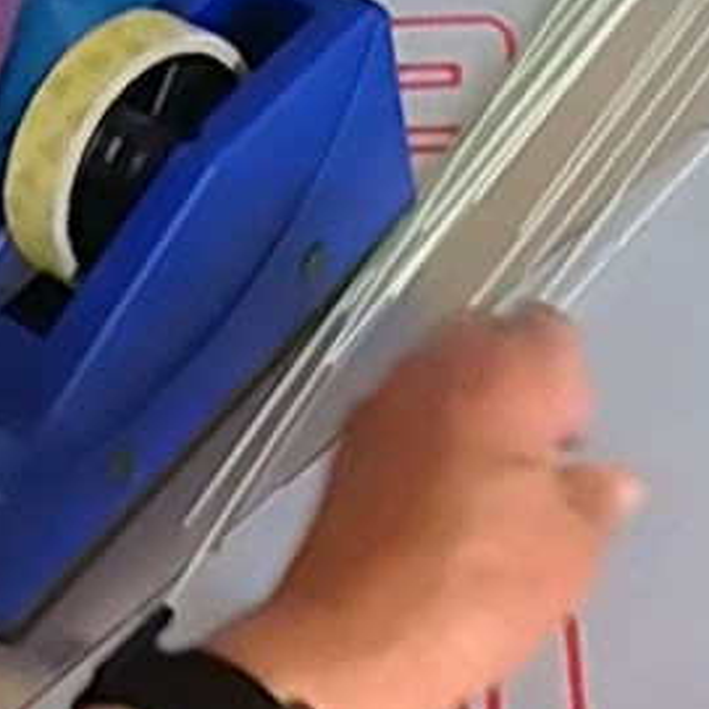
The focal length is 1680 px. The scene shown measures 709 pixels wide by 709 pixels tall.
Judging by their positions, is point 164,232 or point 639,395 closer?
point 164,232

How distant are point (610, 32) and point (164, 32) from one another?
0.21 meters

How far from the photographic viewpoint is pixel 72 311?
473mm

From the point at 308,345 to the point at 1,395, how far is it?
12.1cm

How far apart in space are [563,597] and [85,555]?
0.17m

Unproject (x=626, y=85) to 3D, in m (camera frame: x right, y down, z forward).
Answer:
(0.099, -0.098, 0.604)

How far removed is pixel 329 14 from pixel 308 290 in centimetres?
9.1

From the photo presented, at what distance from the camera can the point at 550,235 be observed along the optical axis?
0.57 metres

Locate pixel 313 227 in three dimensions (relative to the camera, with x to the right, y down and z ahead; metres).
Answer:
(-0.013, -0.040, 0.530)

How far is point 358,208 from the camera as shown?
0.54 meters

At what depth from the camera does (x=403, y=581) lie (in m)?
0.38

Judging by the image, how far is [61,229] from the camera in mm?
464

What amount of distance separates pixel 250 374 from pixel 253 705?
195 mm

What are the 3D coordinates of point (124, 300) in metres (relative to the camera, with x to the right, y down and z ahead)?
(-0.064, -0.015, 0.470)

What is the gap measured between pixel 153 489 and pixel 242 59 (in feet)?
0.45

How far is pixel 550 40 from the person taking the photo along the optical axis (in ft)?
2.02

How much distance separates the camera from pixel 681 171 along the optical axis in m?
0.58

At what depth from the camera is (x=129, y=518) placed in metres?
0.52

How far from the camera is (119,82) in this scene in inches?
18.08
